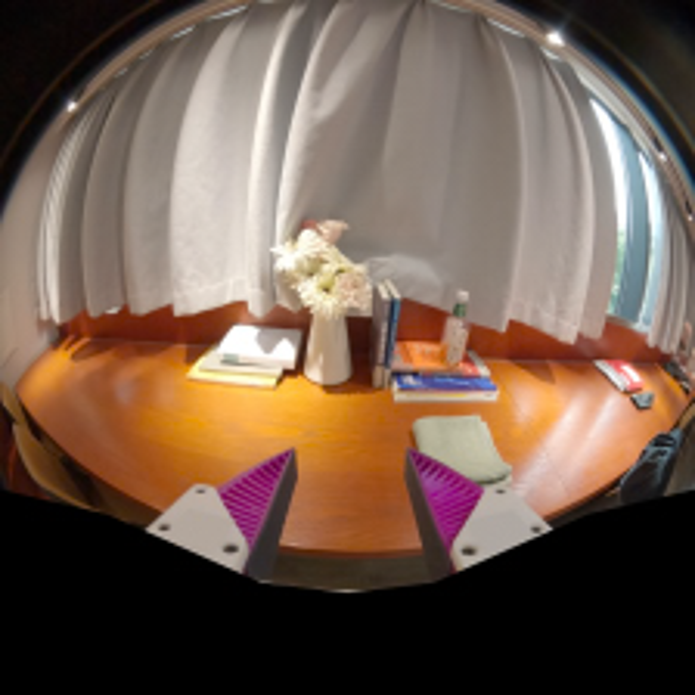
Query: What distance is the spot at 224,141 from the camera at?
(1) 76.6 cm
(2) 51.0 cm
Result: (2)
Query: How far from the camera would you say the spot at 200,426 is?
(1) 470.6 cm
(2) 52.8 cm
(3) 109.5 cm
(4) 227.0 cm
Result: (2)
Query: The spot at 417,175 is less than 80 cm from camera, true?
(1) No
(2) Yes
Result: (2)
